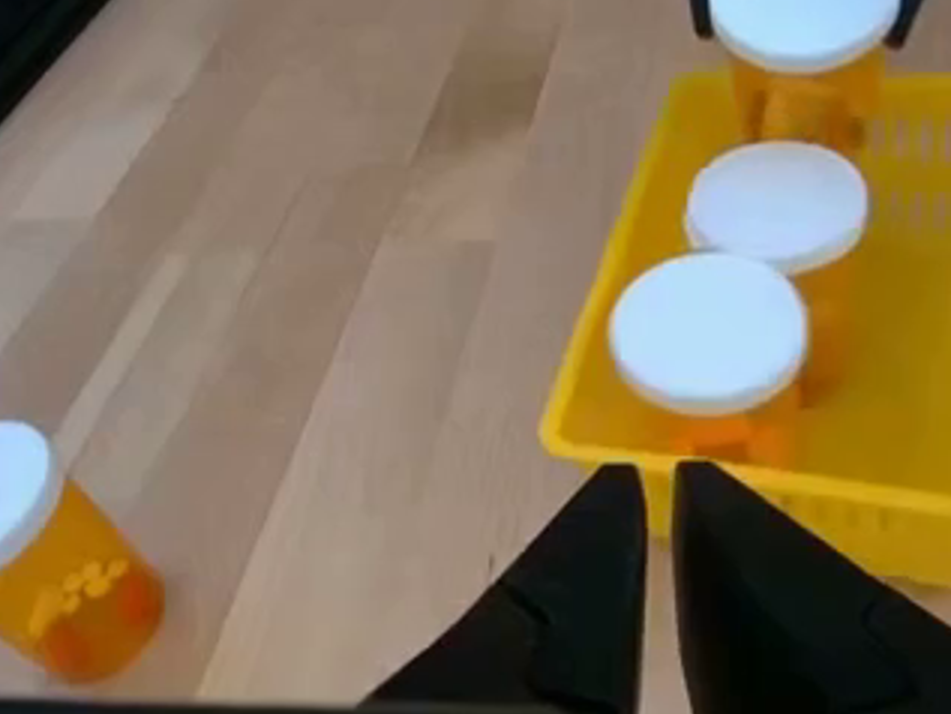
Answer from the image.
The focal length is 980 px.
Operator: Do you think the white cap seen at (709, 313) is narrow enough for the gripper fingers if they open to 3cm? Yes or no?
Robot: no
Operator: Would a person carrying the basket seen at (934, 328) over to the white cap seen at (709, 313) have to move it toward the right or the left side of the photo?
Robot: left
